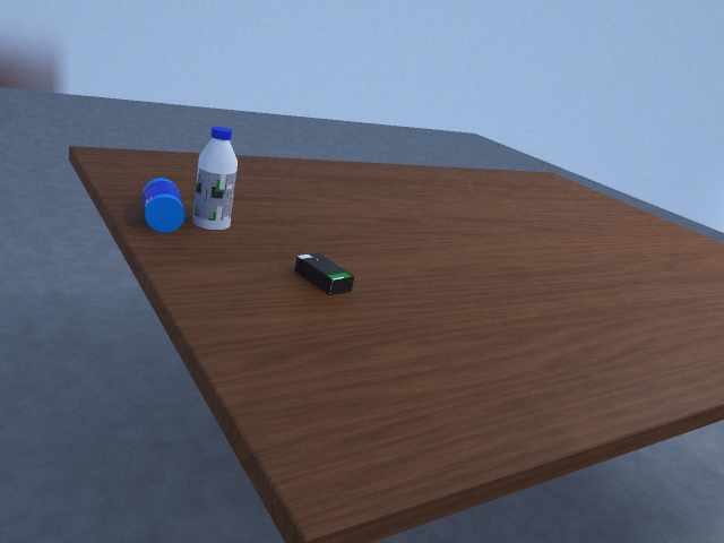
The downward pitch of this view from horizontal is 22°.
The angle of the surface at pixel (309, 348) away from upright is 90°.
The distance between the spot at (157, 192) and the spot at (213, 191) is 8.0 cm.
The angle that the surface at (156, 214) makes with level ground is 90°.
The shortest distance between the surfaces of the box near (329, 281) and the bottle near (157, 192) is 18.6 cm.
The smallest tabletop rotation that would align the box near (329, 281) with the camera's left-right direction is 48°.
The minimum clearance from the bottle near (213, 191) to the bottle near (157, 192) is 1.9 cm.
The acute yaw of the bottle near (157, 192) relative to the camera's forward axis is 25°.
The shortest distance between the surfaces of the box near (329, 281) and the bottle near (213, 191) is 16.7 cm.
